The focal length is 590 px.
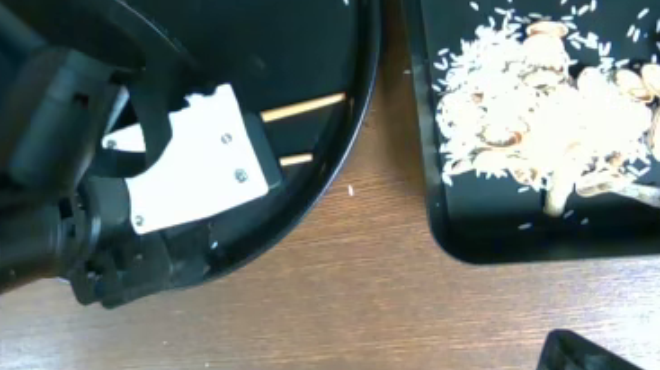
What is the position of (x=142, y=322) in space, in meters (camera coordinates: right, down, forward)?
(-0.136, 0.100, 0.416)

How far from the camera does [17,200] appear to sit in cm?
18.6

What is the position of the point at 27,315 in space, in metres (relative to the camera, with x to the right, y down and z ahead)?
(-0.235, 0.102, 0.435)

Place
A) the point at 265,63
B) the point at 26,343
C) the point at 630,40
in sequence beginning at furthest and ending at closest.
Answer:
1. the point at 26,343
2. the point at 265,63
3. the point at 630,40

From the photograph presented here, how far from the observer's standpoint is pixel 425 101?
0.353 meters

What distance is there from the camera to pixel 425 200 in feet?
1.148

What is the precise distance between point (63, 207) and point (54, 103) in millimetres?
76

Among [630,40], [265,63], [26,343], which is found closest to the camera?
[630,40]

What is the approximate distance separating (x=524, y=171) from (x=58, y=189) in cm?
25.7

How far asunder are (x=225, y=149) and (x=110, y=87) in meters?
0.089

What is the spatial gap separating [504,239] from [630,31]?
0.436 ft

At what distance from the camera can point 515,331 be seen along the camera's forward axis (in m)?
0.369

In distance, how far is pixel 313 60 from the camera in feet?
1.196

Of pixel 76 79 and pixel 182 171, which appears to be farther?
pixel 182 171

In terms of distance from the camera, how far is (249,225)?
382mm

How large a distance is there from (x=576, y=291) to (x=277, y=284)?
0.585 feet

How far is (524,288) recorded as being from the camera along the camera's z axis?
364mm

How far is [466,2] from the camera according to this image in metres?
0.345

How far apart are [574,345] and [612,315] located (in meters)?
0.297

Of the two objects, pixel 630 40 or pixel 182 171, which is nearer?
pixel 182 171

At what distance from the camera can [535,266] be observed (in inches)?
14.24

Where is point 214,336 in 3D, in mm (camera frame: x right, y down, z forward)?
(-81, 105, 406)

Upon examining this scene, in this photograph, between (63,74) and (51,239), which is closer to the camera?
(63,74)
